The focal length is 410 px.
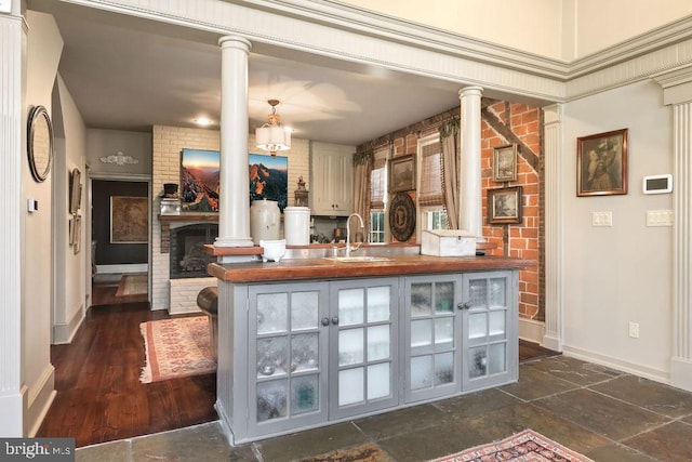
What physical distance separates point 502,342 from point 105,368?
3.38 meters

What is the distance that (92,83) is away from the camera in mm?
4500

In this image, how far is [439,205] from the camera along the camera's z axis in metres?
5.71

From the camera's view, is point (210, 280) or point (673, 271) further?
point (210, 280)

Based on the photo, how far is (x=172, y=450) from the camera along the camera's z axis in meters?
2.21

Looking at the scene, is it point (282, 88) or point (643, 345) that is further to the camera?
point (282, 88)

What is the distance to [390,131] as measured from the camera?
6664 millimetres

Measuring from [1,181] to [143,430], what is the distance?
1.61 m

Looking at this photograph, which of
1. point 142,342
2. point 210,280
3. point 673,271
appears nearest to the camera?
point 673,271

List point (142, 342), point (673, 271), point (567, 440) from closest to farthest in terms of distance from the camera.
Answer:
point (567, 440), point (673, 271), point (142, 342)

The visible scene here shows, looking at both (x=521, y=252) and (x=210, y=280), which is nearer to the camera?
(x=521, y=252)

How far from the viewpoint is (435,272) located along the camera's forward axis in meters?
2.79

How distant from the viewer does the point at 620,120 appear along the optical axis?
3543 mm

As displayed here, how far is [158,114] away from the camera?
5664 mm

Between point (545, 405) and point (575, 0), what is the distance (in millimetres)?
3639

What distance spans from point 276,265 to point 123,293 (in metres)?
6.54

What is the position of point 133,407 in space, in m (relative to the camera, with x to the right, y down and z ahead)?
(-1.46, 1.21, 2.80)

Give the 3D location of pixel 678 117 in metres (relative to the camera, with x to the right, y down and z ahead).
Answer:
(2.53, -0.86, 3.11)

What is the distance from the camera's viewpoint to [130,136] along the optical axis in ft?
21.8

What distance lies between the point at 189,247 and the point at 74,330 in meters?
2.07

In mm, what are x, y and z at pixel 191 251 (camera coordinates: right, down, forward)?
(-2478, 330, 6559)

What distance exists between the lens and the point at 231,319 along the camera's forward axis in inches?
89.8

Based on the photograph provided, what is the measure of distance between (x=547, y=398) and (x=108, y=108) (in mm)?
5931
